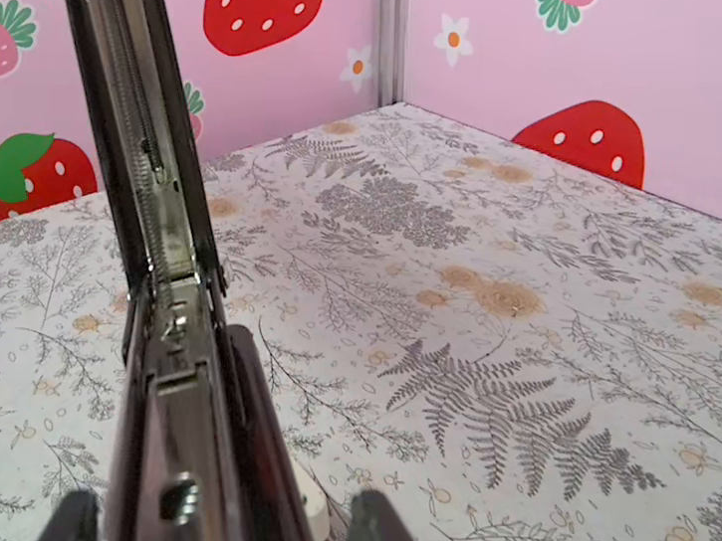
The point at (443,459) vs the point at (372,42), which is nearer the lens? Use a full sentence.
Of the point at (443,459) and the point at (372,42), the lower depth value goes to the point at (443,459).

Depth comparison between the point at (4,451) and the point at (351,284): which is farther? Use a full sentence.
Of the pair the point at (4,451) and the point at (351,284), the one farther out is the point at (351,284).

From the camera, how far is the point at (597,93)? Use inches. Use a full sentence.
In this image, the depth of the point at (597,93) is roughly 29.4 inches.

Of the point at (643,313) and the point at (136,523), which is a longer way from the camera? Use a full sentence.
When the point at (643,313) and the point at (136,523) are compared by camera distance, the farther is the point at (643,313).

